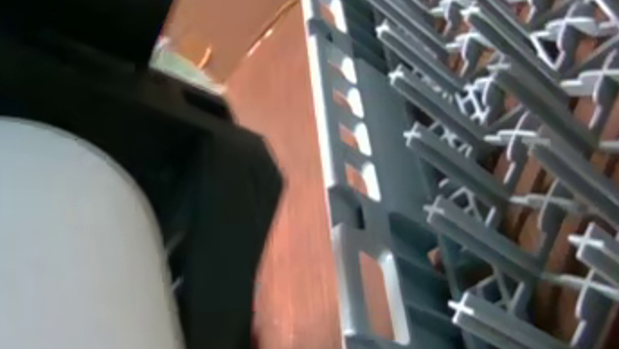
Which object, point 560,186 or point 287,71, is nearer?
point 560,186

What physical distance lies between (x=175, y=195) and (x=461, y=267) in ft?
0.834

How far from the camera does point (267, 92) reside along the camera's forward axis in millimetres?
712

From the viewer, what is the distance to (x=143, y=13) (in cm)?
11.9

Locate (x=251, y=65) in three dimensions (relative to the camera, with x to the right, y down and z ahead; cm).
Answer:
(-8.1, -14.7, 79.7)

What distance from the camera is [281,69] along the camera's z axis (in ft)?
2.328

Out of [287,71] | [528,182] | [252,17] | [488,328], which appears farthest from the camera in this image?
[252,17]

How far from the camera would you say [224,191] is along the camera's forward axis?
11.7cm

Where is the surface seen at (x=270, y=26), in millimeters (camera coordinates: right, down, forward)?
(-54, -199, 793)

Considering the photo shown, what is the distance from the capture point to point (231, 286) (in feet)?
0.348

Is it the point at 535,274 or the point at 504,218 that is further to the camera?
the point at 504,218

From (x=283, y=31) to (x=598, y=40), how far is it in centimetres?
46.1

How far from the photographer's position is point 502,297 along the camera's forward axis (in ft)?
1.063

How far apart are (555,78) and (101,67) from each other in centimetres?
30.1

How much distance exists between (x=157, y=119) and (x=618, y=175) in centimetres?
26.8

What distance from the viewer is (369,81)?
45.0cm

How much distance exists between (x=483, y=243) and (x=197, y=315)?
0.699ft

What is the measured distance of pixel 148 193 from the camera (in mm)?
126

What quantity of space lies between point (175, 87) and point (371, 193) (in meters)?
0.242

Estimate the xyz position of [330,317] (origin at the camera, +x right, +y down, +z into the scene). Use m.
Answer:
(0.014, 0.107, 0.435)

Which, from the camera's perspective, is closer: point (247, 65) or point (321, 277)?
point (321, 277)

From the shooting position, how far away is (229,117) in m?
0.141

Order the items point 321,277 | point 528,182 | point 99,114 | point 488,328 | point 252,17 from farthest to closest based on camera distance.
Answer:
point 252,17 → point 321,277 → point 528,182 → point 488,328 → point 99,114
